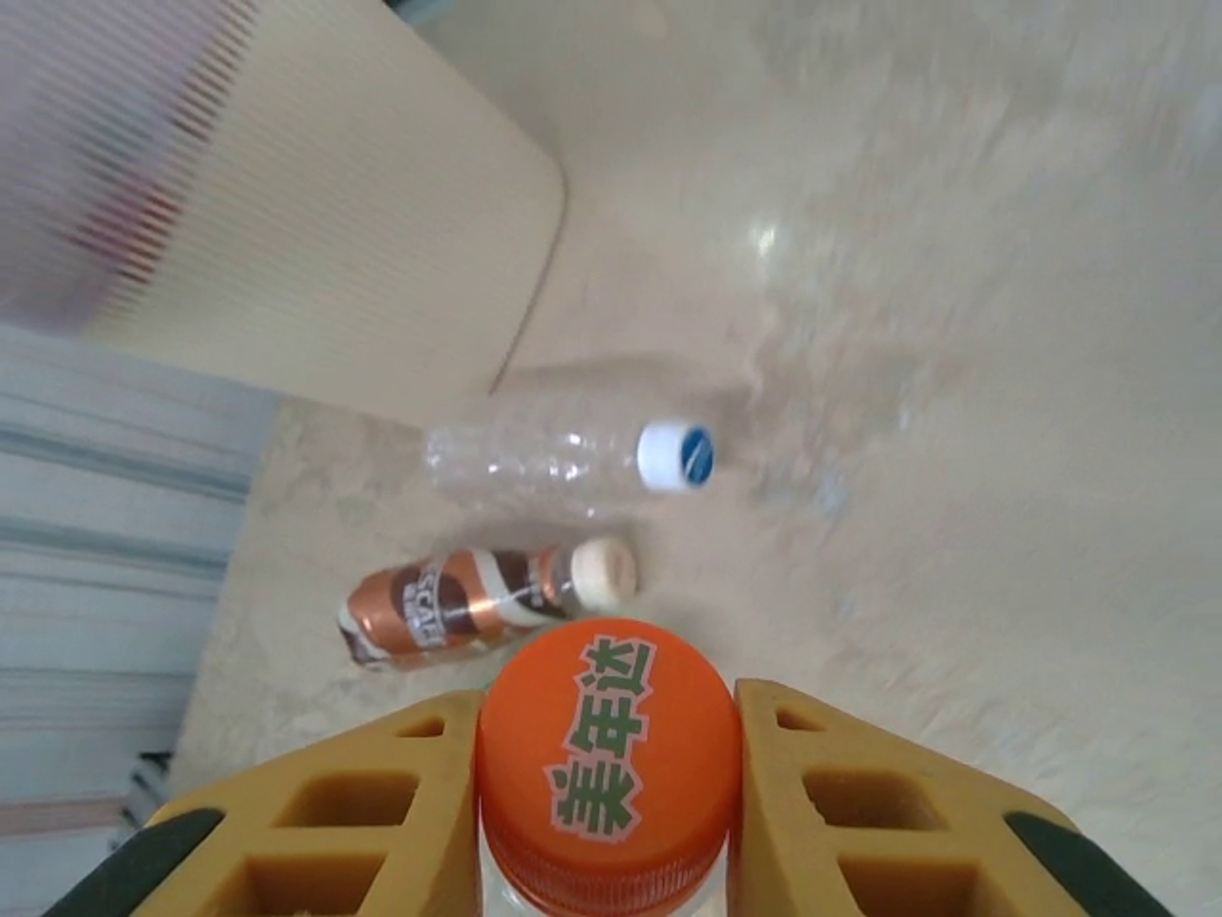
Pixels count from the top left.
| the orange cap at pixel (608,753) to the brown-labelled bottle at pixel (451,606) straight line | 30.0 cm |
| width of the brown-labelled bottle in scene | 4.8 cm |
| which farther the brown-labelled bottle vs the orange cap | the brown-labelled bottle |
